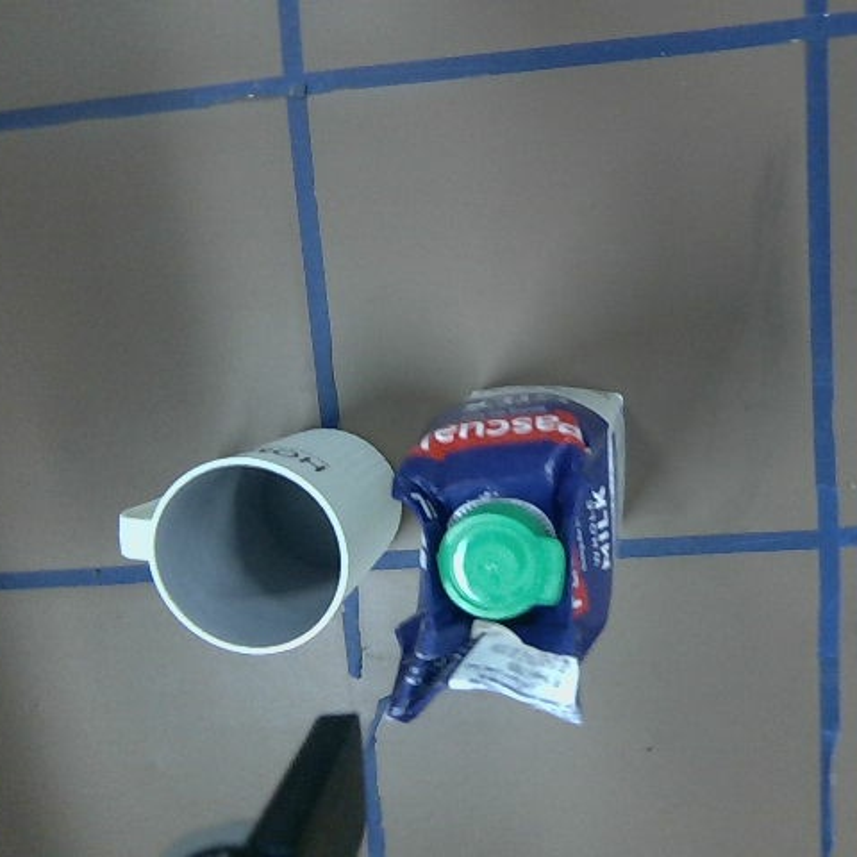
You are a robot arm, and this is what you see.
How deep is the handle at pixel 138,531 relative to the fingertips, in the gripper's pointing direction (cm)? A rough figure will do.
Estimated 19 cm.
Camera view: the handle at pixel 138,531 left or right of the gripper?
left
